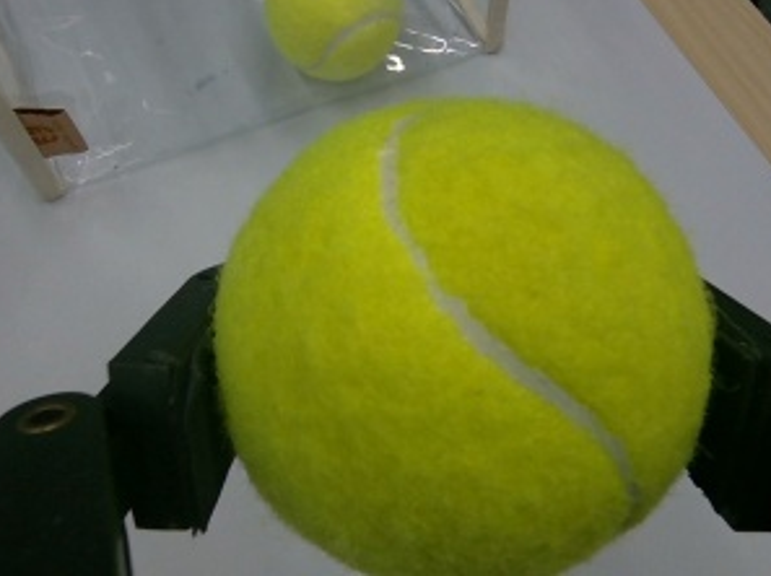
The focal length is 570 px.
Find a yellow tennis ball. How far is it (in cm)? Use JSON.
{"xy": [465, 312], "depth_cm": 5.3}
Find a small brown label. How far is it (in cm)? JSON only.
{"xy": [48, 123], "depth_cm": 22.1}
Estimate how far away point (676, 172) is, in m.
0.300
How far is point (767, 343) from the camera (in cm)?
7.2
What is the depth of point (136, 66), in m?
0.295
